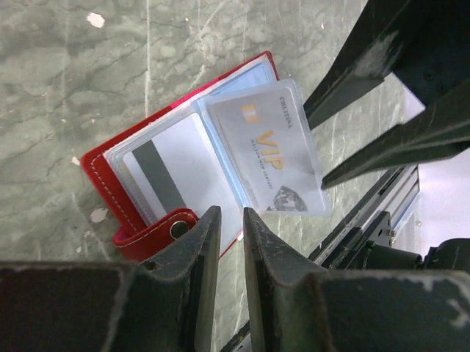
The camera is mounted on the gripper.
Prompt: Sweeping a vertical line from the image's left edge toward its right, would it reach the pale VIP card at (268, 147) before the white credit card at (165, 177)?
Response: No

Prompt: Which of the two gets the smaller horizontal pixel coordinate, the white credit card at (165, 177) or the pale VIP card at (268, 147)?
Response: The white credit card

